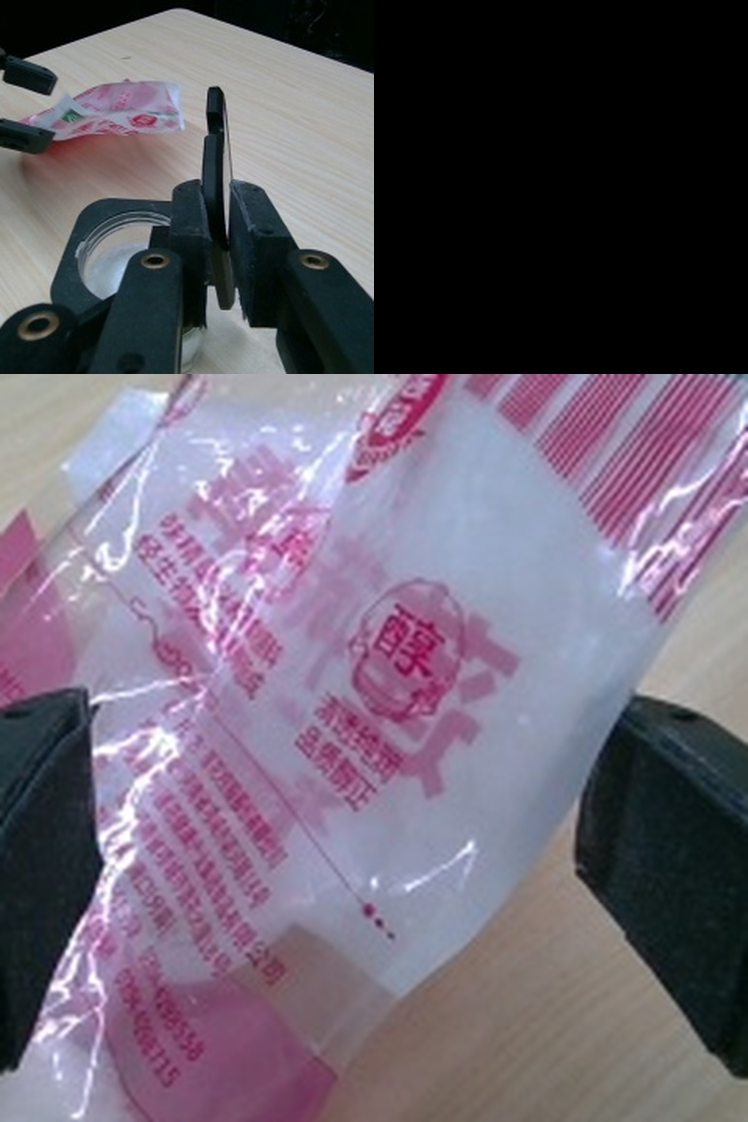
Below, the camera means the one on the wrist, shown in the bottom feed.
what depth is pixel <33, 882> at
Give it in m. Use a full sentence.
The range from the camera to pixel <33, 882> is 0.073 metres.
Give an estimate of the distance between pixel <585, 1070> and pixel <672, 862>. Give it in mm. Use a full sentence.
Pixel <585, 1070> and pixel <672, 862> are 82 millimetres apart.
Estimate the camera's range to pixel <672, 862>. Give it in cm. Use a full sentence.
From where the picture was taken, pixel <672, 862> is about 8.0 centimetres away.
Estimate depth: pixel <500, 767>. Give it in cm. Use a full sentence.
The range from the camera to pixel <500, 767> is 8.8 centimetres.
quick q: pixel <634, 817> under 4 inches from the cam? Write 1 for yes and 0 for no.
1
